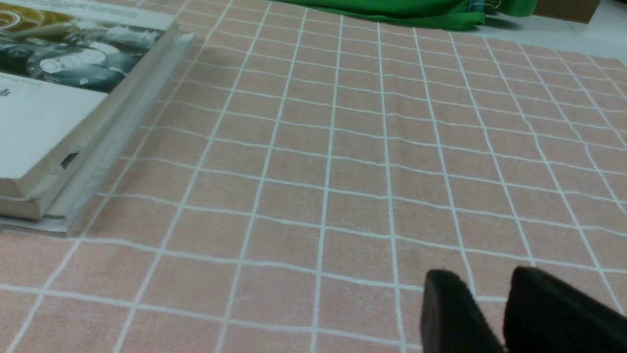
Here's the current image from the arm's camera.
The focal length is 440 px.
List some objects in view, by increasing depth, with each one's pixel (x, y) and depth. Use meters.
book: [69, 206]; 0.269 m
book: [65, 64]; 0.333 m

